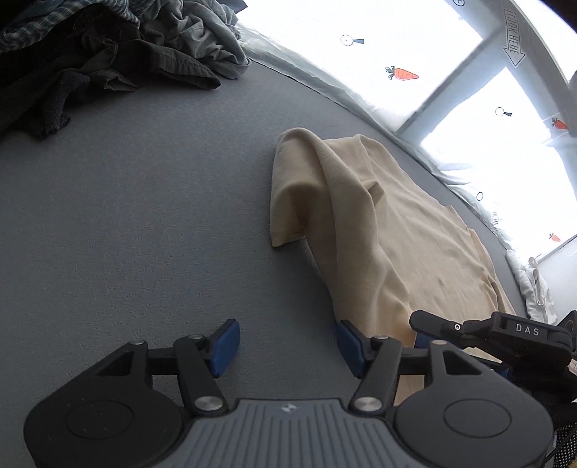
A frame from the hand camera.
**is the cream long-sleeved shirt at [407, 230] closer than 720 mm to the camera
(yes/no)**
yes

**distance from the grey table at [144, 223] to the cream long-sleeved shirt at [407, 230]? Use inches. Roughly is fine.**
The distance is about 12 in.

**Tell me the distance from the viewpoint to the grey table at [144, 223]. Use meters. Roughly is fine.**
I'd estimate 0.17 m.

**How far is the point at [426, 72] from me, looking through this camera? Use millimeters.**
Around 412 mm.

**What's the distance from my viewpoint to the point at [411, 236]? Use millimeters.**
I'd say 325 mm.

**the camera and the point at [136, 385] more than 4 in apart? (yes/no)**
no

